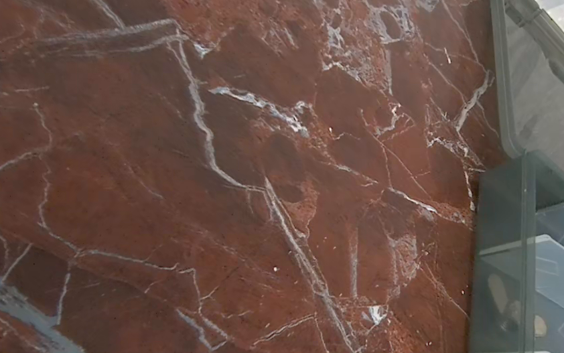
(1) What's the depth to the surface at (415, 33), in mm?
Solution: 328
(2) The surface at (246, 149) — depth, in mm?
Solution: 233
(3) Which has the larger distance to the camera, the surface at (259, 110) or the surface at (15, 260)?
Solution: surface at (259, 110)
